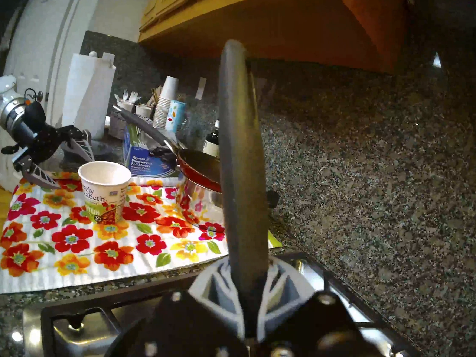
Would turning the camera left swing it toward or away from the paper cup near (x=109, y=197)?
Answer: toward
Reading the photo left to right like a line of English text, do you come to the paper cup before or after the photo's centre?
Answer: before
